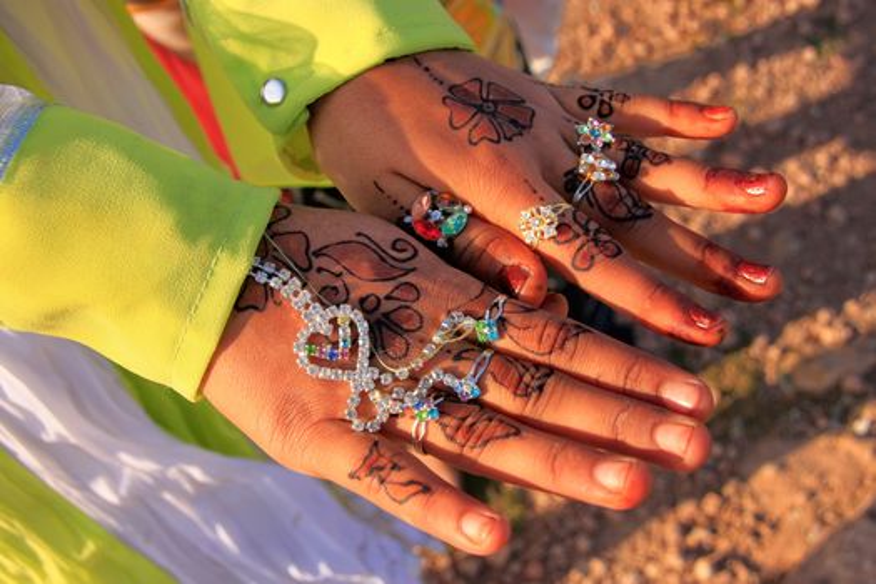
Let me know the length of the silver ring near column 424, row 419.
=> 1.8 cm
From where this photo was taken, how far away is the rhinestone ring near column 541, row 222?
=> 47.4 cm
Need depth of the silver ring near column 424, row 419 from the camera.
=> 45.0 cm
